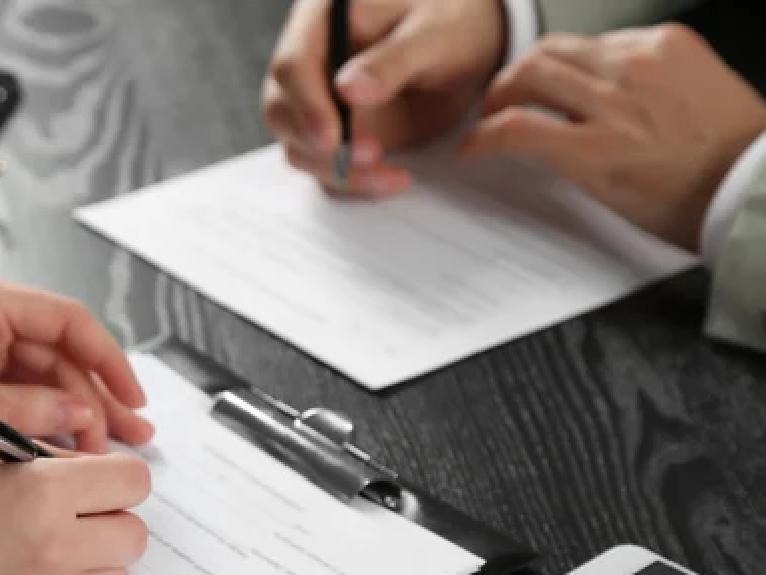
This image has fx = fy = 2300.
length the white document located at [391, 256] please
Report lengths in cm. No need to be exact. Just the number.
30
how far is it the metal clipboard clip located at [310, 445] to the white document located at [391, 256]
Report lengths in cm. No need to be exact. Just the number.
18
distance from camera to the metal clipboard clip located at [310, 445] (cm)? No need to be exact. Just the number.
95
